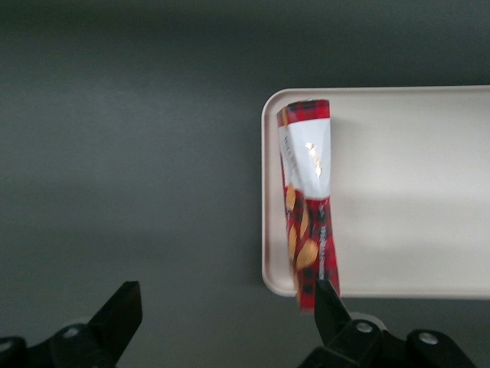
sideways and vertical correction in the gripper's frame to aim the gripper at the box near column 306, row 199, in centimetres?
6.8 centimetres right, 2.2 centimetres up

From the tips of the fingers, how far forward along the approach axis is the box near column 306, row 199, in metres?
0.119 metres

